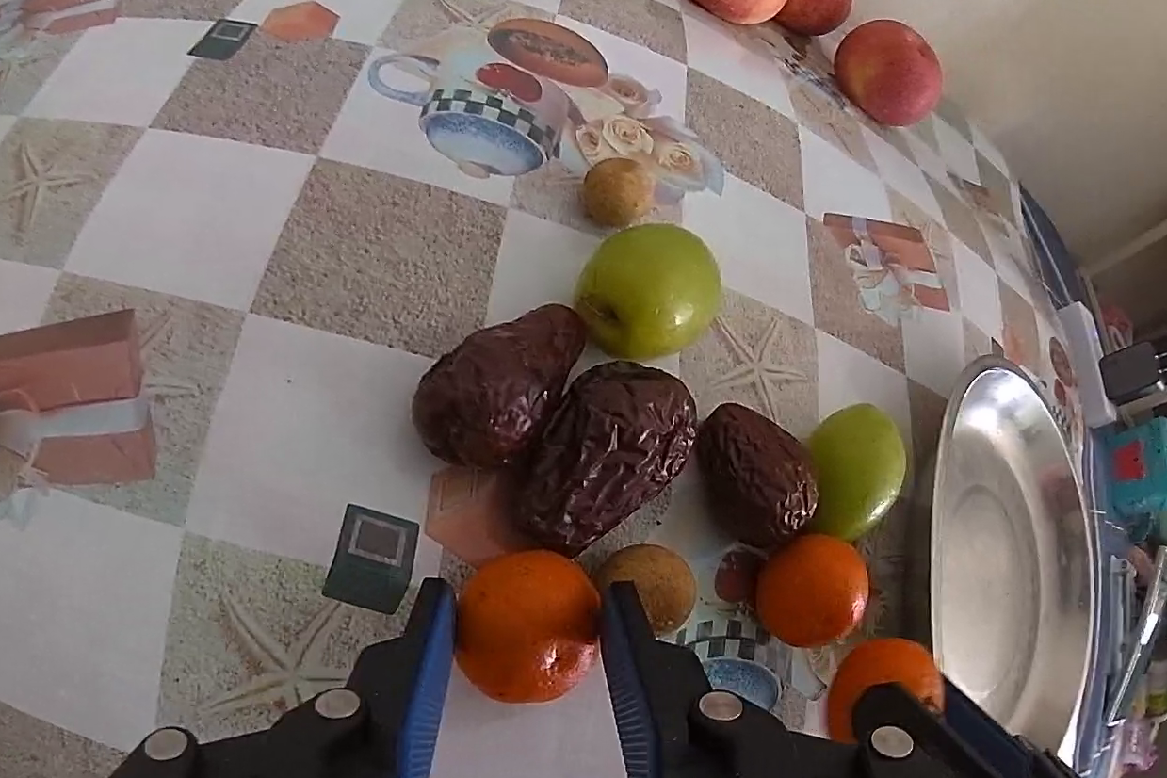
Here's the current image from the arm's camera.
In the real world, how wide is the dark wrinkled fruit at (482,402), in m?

0.027

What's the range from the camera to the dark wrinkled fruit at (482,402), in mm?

125

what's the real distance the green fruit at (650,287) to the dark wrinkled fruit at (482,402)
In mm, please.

56

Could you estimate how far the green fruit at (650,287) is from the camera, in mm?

145

